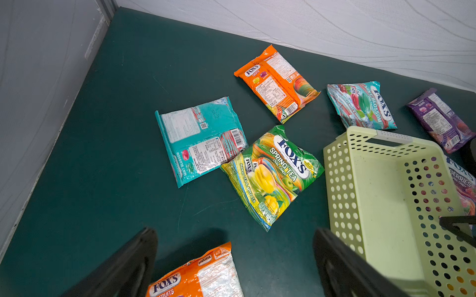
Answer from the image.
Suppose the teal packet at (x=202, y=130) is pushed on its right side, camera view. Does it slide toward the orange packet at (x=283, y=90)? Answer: no
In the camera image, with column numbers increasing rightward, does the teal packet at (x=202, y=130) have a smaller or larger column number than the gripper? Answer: smaller
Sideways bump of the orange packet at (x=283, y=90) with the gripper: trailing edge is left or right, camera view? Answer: left
